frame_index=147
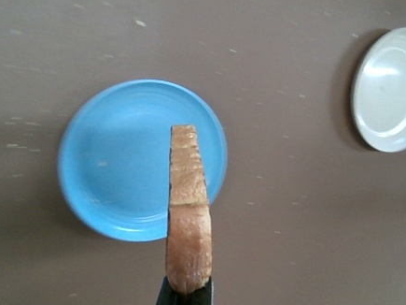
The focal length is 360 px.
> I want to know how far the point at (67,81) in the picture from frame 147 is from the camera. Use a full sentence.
The range from the camera to the point at (67,81) in the picture from frame 147 is 40 centimeters.
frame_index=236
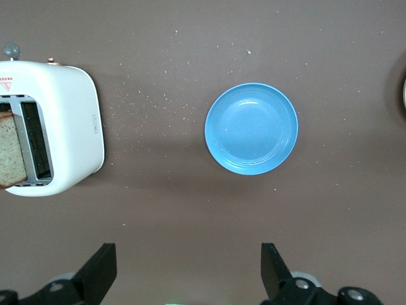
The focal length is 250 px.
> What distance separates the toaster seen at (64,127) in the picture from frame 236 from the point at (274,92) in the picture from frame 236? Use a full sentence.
The Euclidean distance from the toaster seen at (64,127) in the picture from frame 236 to the point at (274,92) in the picture from frame 236 measures 40 centimeters.
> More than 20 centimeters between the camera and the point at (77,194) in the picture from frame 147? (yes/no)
Yes
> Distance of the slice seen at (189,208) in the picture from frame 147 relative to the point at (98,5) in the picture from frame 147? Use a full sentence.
Going straight from the point at (98,5) in the picture from frame 147 to the slice seen at (189,208) in the picture from frame 147 covers 33 centimeters.
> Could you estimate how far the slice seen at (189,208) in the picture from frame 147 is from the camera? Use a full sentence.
Along the camera's viewing axis, the slice seen at (189,208) in the picture from frame 147 is 14 centimeters out.
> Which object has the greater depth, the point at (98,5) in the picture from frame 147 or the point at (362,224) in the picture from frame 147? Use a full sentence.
Comparing how far the point at (98,5) in the picture from frame 147 and the point at (362,224) in the picture from frame 147 are from the camera, the farther is the point at (362,224) in the picture from frame 147.
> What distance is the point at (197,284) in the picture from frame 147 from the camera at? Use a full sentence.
The range from the camera to the point at (197,284) in the picture from frame 147 is 14 centimeters.
